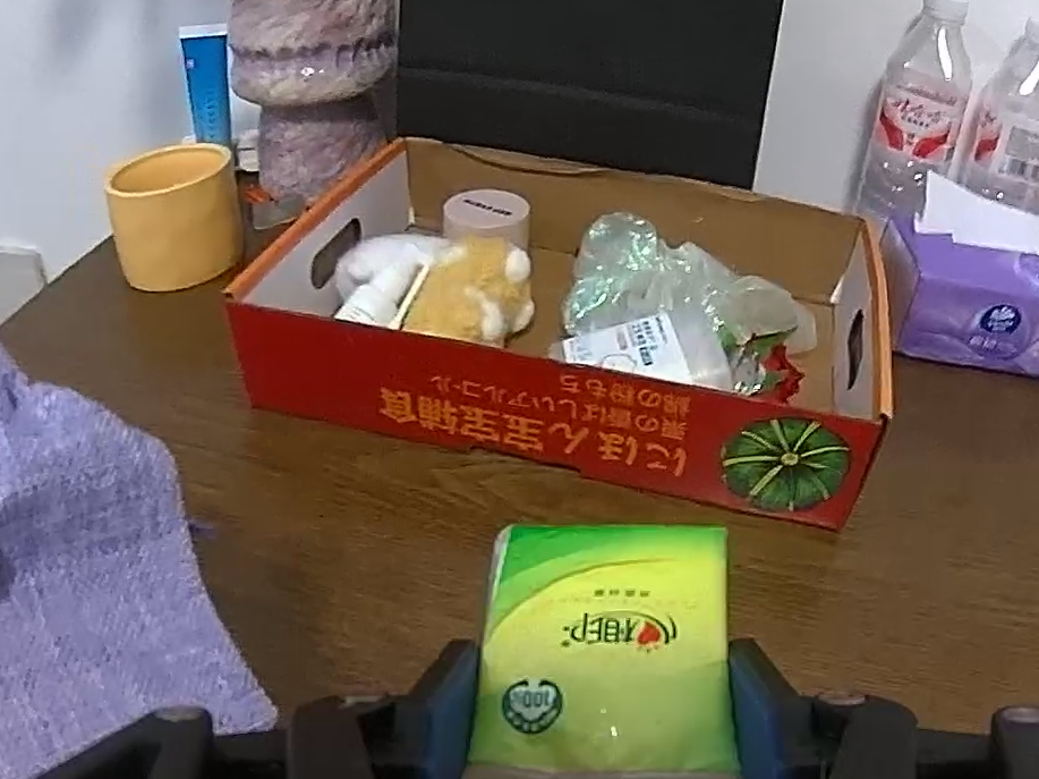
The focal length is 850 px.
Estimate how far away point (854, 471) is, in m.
0.369
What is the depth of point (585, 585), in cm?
14.9
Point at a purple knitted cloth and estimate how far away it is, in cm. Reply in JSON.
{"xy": [101, 627], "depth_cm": 15.7}
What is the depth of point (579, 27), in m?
0.479
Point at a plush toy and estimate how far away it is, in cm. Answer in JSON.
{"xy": [478, 285], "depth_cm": 44.4}
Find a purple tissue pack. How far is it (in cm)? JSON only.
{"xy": [970, 305], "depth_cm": 49.0}
